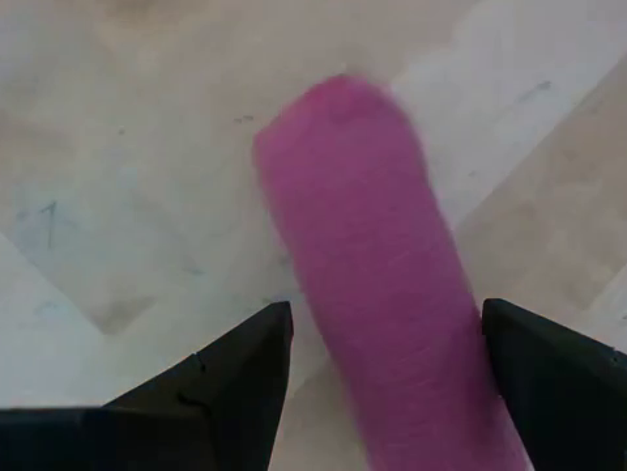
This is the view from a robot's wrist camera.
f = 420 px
> What two moves in the plane normal to the approach direction would put the TCP in line with the magenta tube?
Left by 3 mm / up by 8 mm.
